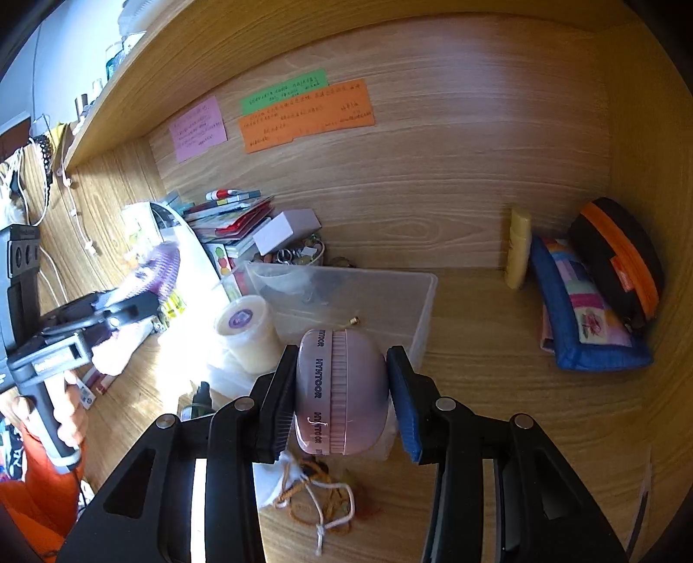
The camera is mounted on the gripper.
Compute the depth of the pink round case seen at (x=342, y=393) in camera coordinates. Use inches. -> Around 3.5in
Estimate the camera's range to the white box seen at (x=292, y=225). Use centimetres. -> Around 34.0cm
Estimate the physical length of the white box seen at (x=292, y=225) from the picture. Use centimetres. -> Around 9.6cm
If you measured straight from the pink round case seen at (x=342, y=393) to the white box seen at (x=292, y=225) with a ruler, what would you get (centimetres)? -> Around 28.6cm
